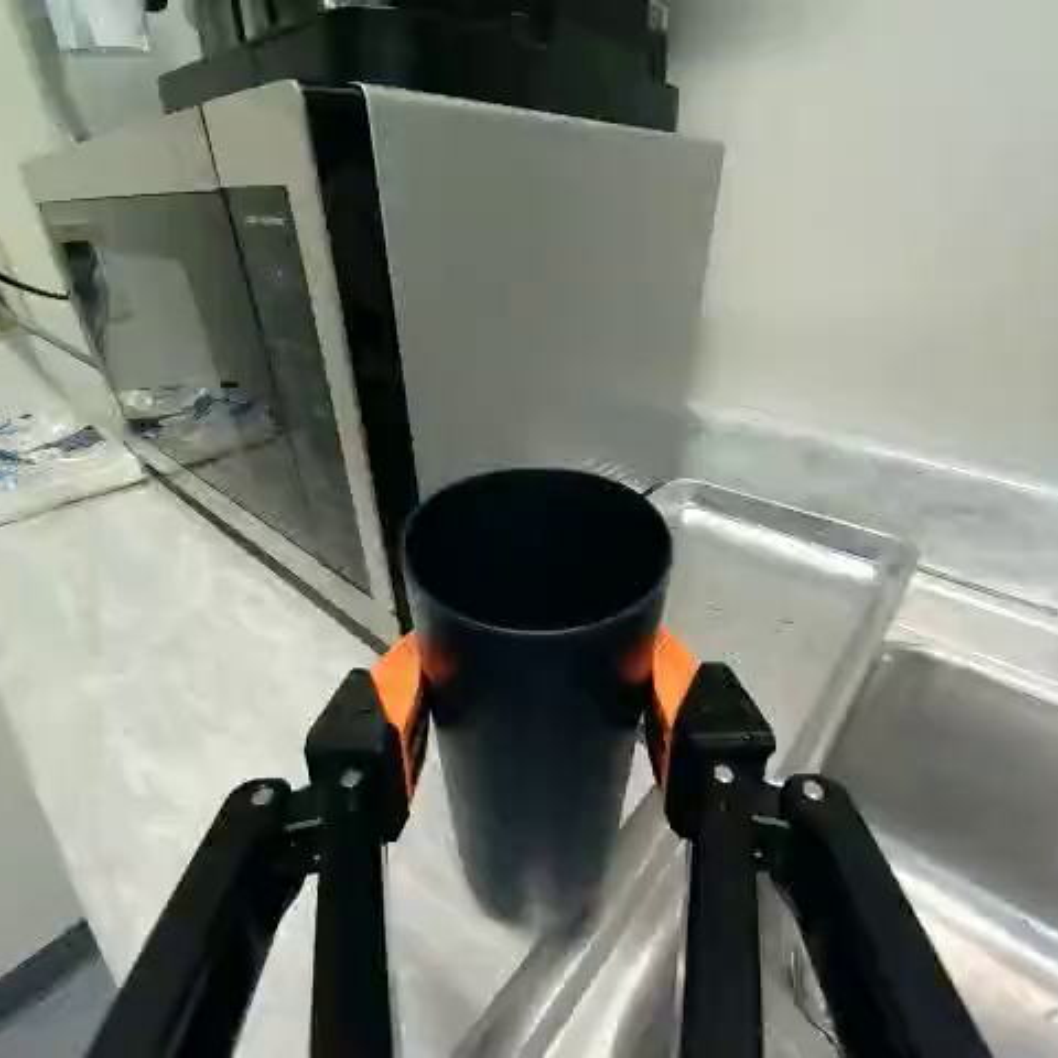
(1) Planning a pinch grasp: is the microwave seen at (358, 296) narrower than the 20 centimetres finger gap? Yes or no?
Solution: no
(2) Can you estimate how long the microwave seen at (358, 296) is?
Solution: 59.1 centimetres
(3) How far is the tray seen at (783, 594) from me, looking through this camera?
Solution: 44.4 centimetres
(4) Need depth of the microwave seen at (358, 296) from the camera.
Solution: 23.5 centimetres
